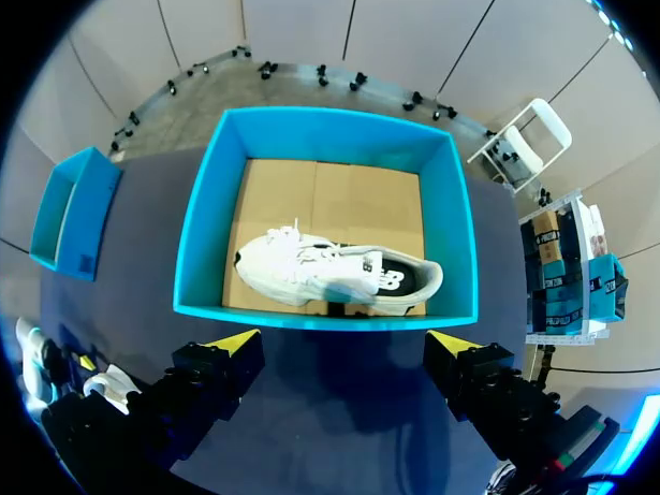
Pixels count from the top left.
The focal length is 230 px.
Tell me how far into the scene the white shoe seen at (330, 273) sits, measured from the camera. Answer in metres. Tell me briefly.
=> In this image, the depth of the white shoe seen at (330, 273) is roughly 0.271 m.
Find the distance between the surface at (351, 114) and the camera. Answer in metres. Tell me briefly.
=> The z-distance from the camera to the surface at (351, 114) is 0.298 m.
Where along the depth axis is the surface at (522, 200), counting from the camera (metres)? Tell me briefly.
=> From the viewpoint of this photo, the surface at (522, 200) is 1.470 m away.
